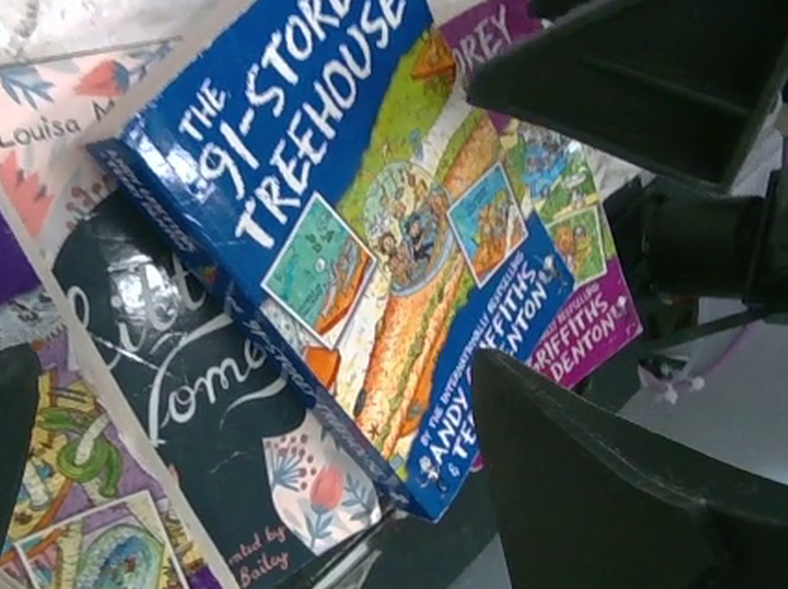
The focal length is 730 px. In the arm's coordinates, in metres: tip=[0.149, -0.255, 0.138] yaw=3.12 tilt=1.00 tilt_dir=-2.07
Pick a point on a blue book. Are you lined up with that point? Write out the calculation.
Blue book: pixel (293, 147)
Spot straight below the gripper: (87, 326)
Error right in the image ≈ 0.057 m
Error up in the image ≈ 0.056 m
Image right, in the arm's axes = (cos(yaw), sin(yaw)) = (cos(3.12), sin(3.12)) = (-1.000, 0.022)
Image up, in the arm's axes = (-sin(yaw), cos(yaw)) = (-0.022, -1.000)
Move = error right * image right + error up * image up = 0.057 * (-1.000, 0.022) + 0.056 * (-0.022, -1.000) = (-0.058, -0.055) m
Target = tip + move = (0.149, -0.255) + (-0.058, -0.055) = (0.091, -0.310) m
Distance to move = sqrt((-0.058)^2 + (-0.055)^2) = 0.080 m
Lined up (within 0.02 m)? 0.080 >= 0.02, so no
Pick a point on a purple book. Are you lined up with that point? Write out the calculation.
Purple book: pixel (553, 184)
Spot straight below the gripper: (87, 326)
Error right in the image ≈ 0.239 m
Error up in the image ≈ 0.056 m
Image right, in the arm's axes = (cos(yaw), sin(yaw)) = (cos(3.12), sin(3.12)) = (-1.000, 0.022)
Image up, in the arm's axes = (-sin(yaw), cos(yaw)) = (-0.022, -1.000)
Move = error right * image right + error up * image up = 0.239 * (-1.000, 0.022) + 0.056 * (-0.022, -1.000) = (-0.240, -0.051) m
Target = tip + move = (0.149, -0.255) + (-0.240, -0.051) = (-0.091, -0.306) m
Distance to move = sqrt((-0.240)^2 + (-0.051)^2) = 0.245 m
Lined up (within 0.02 m)? 0.245 >= 0.02, so no
